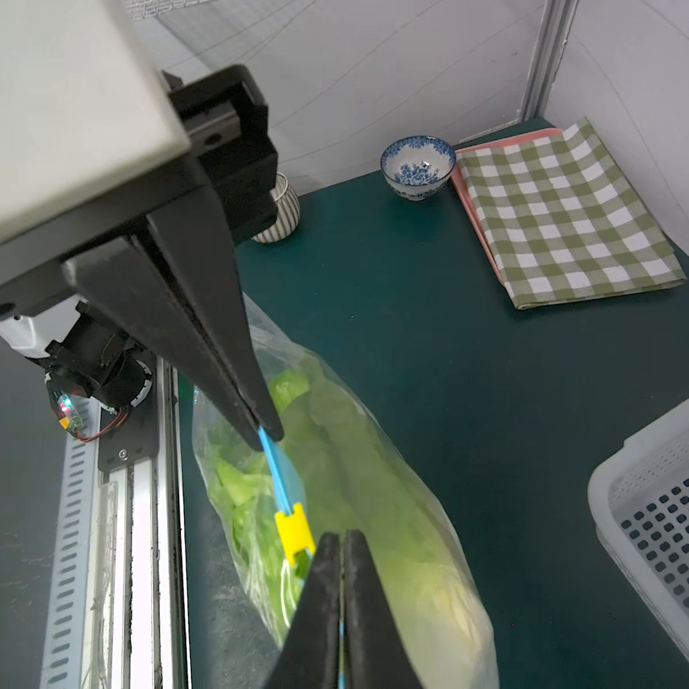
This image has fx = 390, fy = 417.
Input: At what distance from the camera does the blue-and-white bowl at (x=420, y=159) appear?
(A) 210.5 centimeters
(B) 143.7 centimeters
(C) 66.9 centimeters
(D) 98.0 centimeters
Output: (C) 66.9 centimeters
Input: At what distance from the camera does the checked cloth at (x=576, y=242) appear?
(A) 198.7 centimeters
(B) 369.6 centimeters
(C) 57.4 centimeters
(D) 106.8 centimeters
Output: (C) 57.4 centimeters
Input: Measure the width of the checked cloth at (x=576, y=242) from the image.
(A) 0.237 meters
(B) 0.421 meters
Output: (A) 0.237 meters
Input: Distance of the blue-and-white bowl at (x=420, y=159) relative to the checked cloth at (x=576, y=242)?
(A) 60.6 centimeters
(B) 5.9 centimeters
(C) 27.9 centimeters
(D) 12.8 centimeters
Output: (C) 27.9 centimeters
